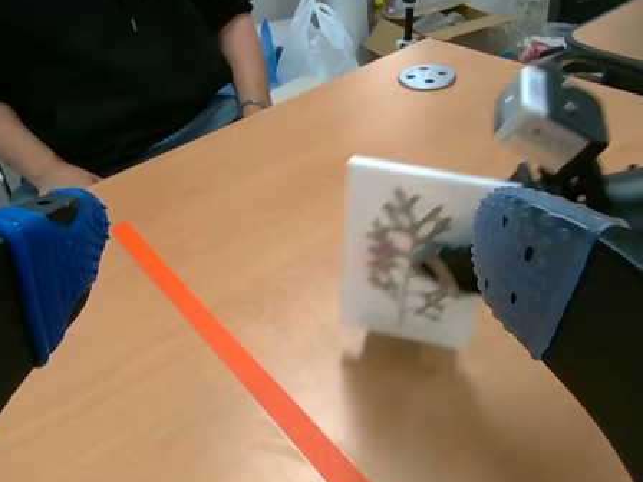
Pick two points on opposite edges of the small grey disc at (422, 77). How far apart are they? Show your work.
Actual size ≈ 7.5 cm
Opposite edges: (399, 77), (455, 77)
Size in pixels = 455 − 399 = 56 px
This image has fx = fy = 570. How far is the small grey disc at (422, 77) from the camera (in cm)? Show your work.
Depth = focal length × actual size / size in pixels = 570 × 7.5 / 56 = 76.3 cm
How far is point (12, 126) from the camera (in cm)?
88.9
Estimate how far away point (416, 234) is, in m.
0.351
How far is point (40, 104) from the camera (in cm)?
88.7
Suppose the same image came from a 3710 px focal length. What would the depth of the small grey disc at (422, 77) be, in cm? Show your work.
Depth = focal length × actual size / size in pixels = 3710 × 7.5 / 56 = 496.9 cm
